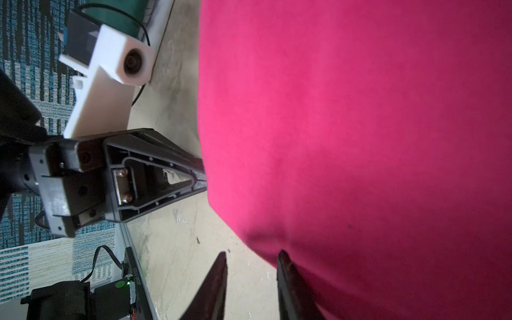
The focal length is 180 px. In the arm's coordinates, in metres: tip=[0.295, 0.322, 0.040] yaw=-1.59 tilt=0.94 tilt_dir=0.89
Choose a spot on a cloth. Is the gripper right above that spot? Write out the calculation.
Cloth: at (354, 99)
Spot straight below the gripper: (266, 253)
Gap right in the picture ≈ 0.052 m
Gap up in the picture ≈ 0.067 m
Picture right, in the arm's axes = (cos(yaw), sin(yaw)) = (cos(-1.59), sin(-1.59)) = (-0.019, -1.000)
Picture up, in the arm's axes = (-sin(yaw), cos(yaw)) = (1.000, -0.019)
Move = gap right · picture right + gap up · picture up = 0.052 · (-0.019, -1.000) + 0.067 · (1.000, -0.019) = (0.066, -0.053) m
New position = tip + move = (0.295, 0.322) + (0.066, -0.053) = (0.361, 0.269) m
Distance to move = √(0.066² + (-0.053)²) = 0.085 m
Lined up (within 0.02 m)? 0.085 ≥ 0.02, so no
